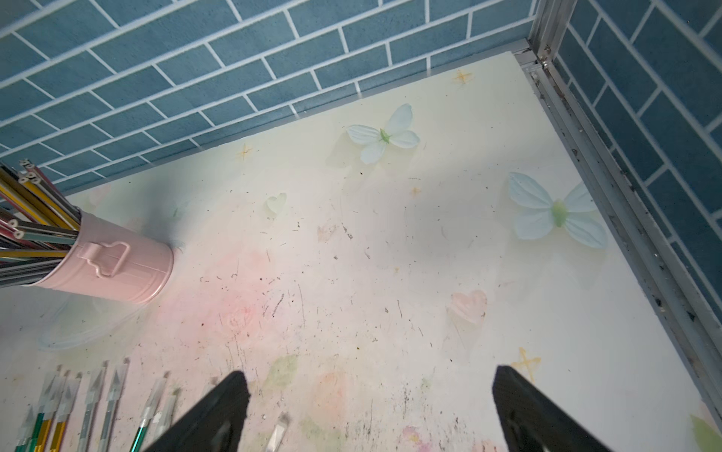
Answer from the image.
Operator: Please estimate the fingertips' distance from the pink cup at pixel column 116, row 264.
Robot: approx. 386 millimetres
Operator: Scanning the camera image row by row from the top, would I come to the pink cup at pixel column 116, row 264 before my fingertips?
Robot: yes
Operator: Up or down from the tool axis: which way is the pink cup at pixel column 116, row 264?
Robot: down
